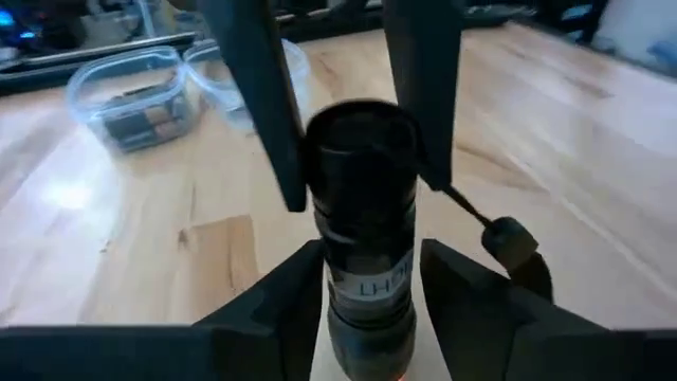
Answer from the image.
> Distance and direction, both horizontal and vertical, from the gripper's aim to the black cylindrical flashlight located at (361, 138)?
0.5 cm to the left and 4.0 cm up in the gripper's frame.
